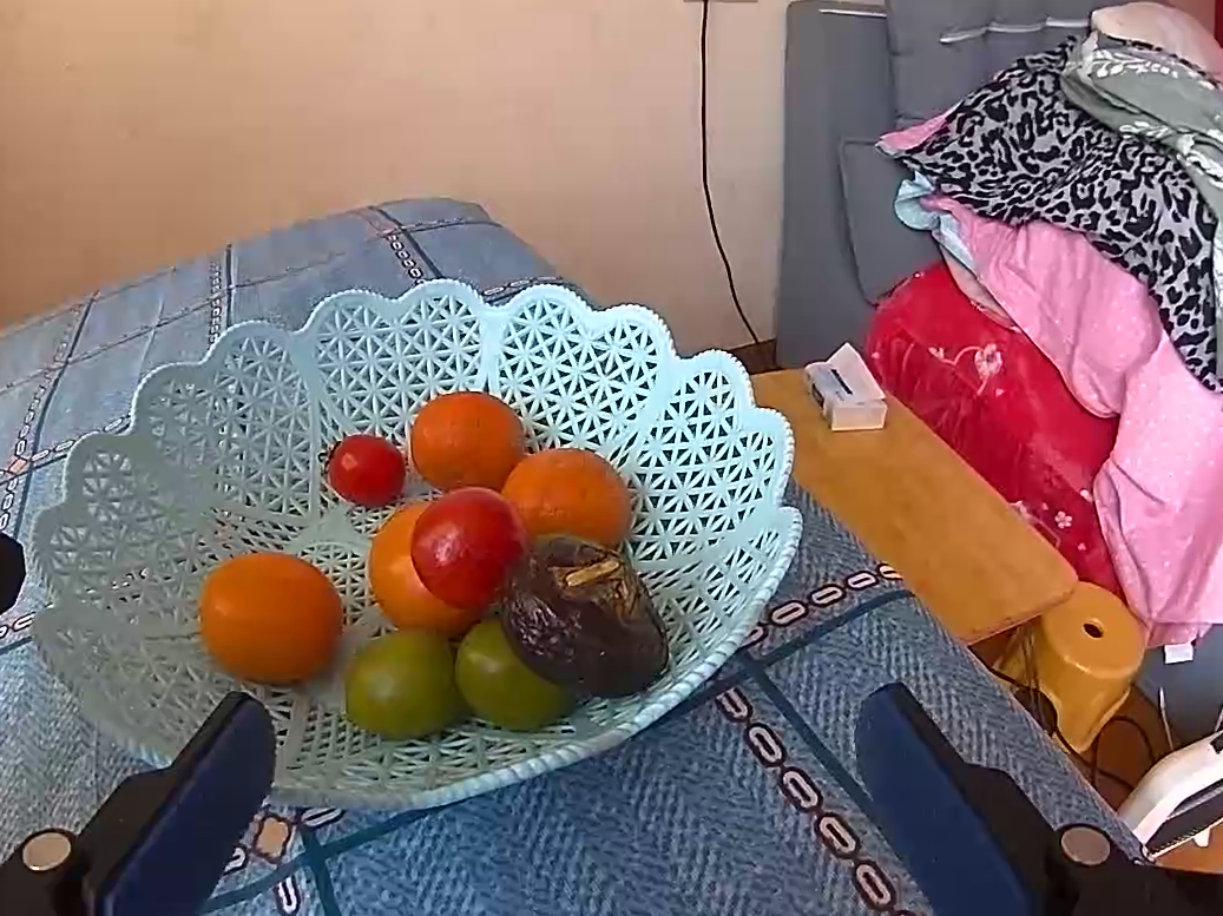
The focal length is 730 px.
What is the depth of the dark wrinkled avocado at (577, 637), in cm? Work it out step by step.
Actual size ≈ 3.0 cm
Endpoints: (551, 681), (625, 562)
Apparent size = sqrt((625 - 551)^2 + (681 - 562)^2) = 140 px
Depth = focal length * actual size / apparent size = 730 * 3.0 / 140 = 15.6 cm
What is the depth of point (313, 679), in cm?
19.1
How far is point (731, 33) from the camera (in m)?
1.194
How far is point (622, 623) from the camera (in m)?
0.149
